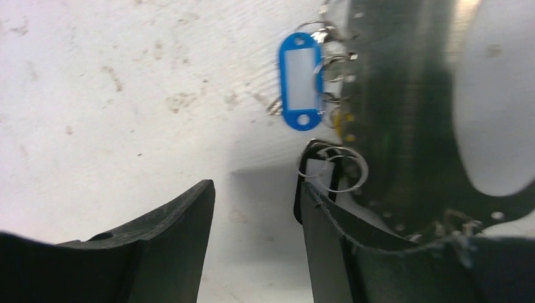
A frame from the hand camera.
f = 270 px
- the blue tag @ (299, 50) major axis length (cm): 5.0
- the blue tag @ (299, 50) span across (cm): 2.2
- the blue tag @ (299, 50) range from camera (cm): 13.8
